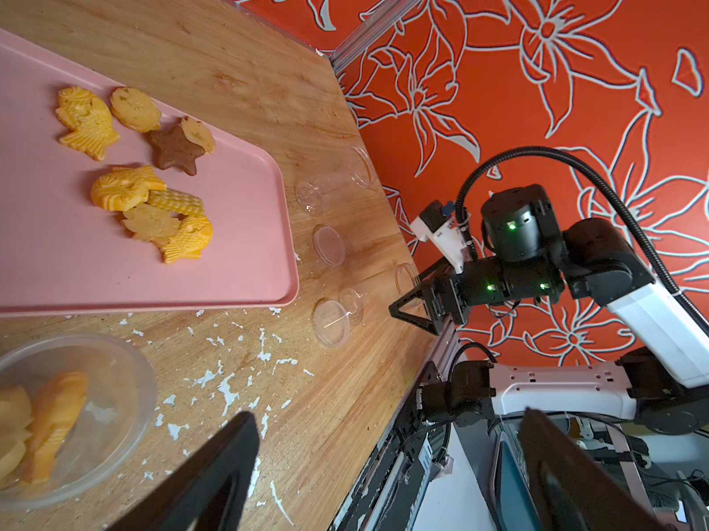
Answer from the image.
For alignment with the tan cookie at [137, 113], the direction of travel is left.
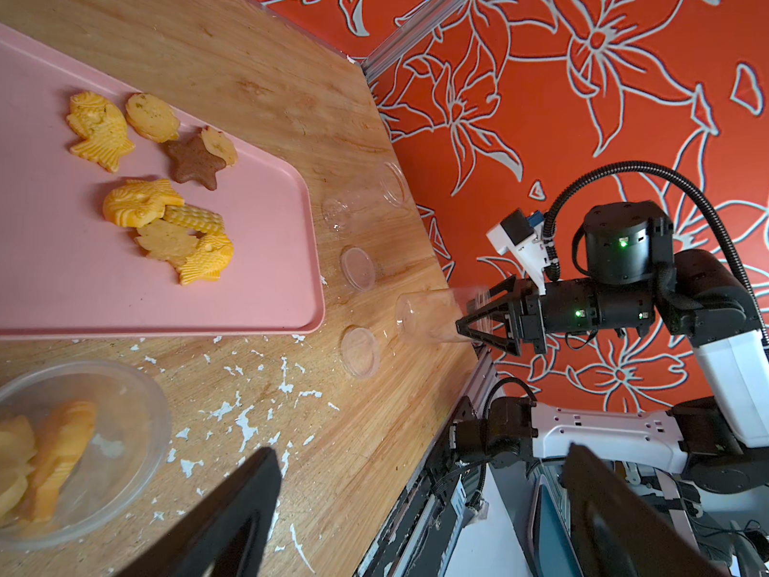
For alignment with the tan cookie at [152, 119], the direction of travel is left.
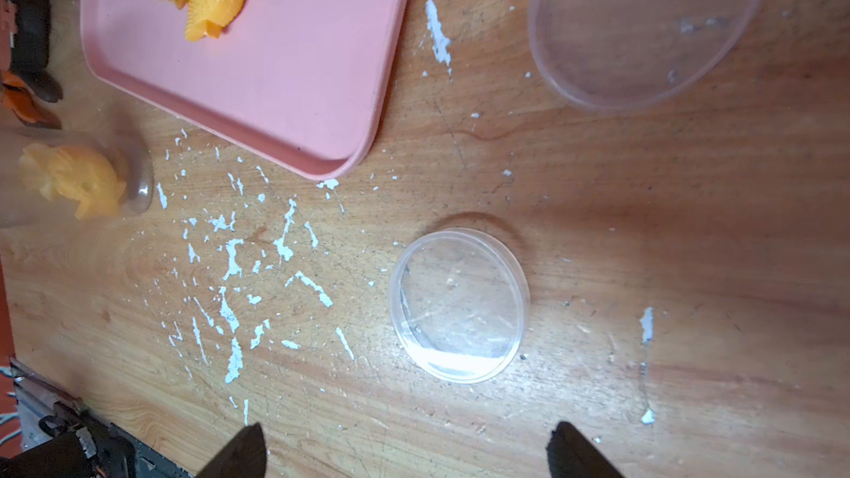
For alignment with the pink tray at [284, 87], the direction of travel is left.
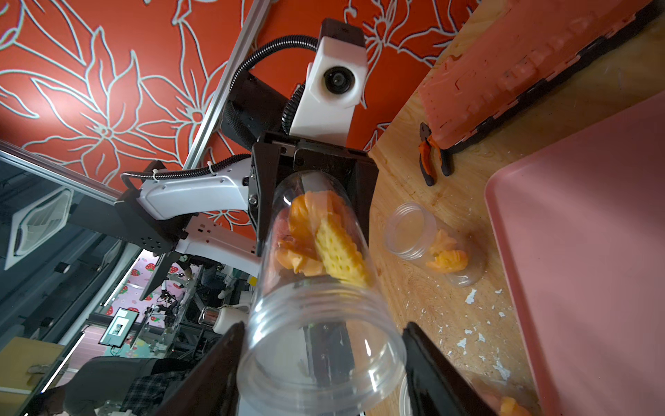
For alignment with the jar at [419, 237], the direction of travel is right.
